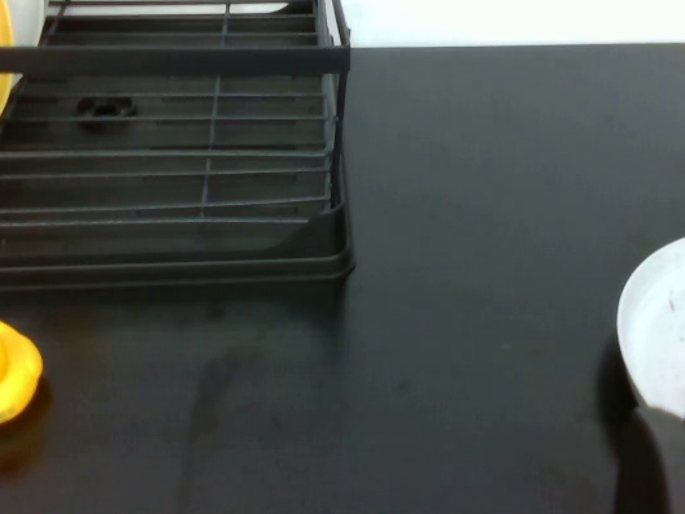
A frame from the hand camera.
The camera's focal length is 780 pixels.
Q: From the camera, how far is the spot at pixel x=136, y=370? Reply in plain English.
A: Roughly 39.0 centimeters from the viewpoint.
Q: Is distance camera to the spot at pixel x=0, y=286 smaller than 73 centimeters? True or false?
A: True.
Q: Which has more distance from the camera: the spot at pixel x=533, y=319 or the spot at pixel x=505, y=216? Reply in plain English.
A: Farther: the spot at pixel x=505, y=216
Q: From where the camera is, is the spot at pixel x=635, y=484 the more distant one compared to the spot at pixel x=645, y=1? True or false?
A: False.
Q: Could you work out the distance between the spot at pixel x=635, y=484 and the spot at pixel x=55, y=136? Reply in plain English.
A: Somewhere around 49.3 centimeters.
